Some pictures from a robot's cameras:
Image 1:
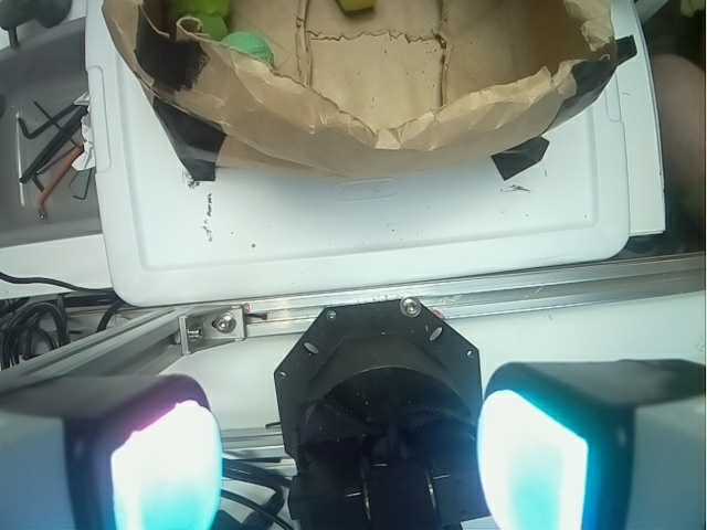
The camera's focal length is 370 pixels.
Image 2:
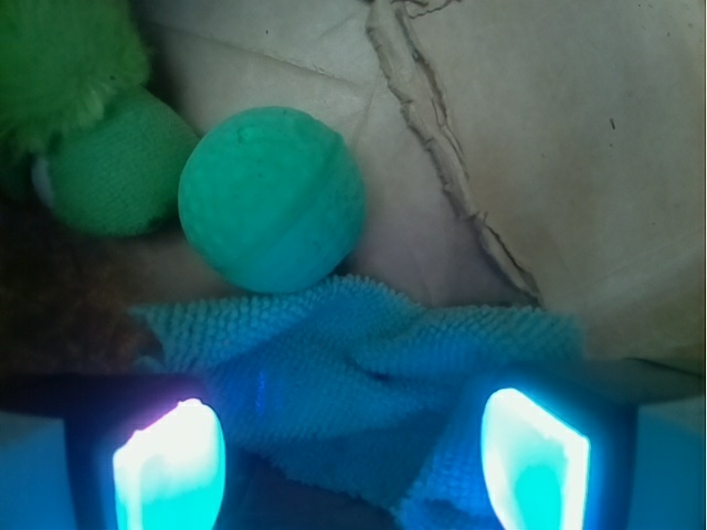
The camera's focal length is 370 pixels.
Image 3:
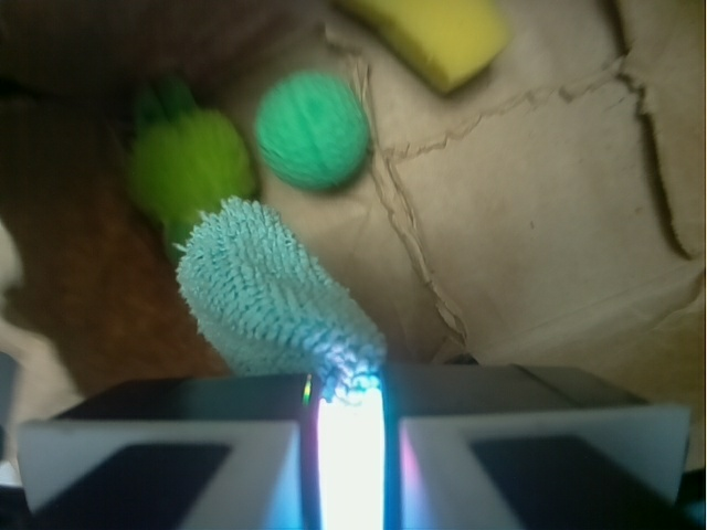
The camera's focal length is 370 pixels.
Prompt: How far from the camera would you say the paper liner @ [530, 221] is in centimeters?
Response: 17.0

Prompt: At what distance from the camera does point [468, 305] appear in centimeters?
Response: 18.0

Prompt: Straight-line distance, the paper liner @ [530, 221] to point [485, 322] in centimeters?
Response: 5.4

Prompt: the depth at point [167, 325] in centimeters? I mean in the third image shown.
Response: 15.8

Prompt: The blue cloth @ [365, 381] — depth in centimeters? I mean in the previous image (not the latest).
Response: 10.8

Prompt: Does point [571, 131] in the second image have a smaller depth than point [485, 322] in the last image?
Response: yes

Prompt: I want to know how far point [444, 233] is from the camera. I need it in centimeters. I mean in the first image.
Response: 26.9

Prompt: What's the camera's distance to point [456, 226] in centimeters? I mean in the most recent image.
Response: 17.4

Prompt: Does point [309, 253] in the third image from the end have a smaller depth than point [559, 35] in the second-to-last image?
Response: no

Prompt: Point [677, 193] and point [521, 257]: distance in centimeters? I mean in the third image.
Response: 7.6

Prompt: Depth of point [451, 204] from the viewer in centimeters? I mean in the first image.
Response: 26.8

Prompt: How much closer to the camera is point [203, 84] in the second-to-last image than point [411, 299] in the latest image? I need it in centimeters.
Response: 7.6

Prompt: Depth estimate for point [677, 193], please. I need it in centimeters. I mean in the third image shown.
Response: 15.1

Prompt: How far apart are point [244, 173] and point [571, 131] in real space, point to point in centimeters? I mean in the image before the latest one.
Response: 10.0

